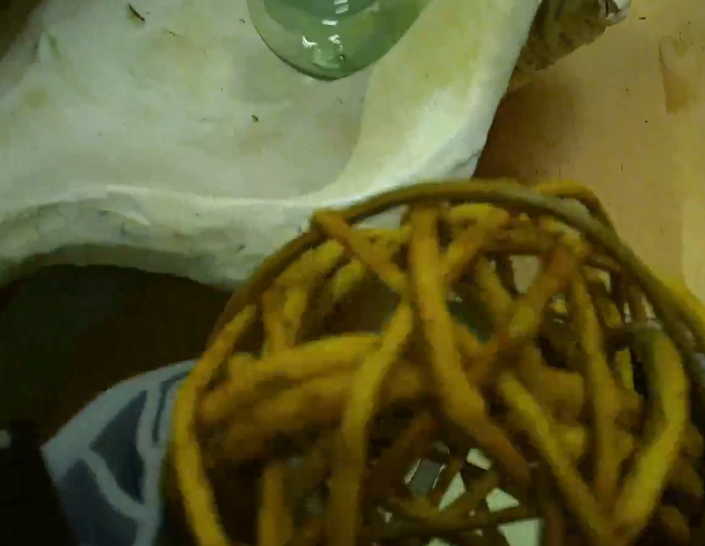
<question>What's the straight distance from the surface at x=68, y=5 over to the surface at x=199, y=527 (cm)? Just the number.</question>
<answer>32.4</answer>
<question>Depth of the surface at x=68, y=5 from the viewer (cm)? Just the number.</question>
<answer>31.3</answer>
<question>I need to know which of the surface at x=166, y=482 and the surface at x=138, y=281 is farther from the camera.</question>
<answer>surface at x=138, y=281</answer>
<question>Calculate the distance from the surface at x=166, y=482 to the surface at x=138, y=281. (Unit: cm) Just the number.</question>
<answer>36.1</answer>
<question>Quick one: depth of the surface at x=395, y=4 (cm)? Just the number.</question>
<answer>30.2</answer>
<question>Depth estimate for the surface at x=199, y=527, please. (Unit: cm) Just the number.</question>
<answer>7.7</answer>
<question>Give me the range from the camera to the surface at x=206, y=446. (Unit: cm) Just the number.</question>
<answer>8.7</answer>
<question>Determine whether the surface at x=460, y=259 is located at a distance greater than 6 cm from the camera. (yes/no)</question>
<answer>yes</answer>
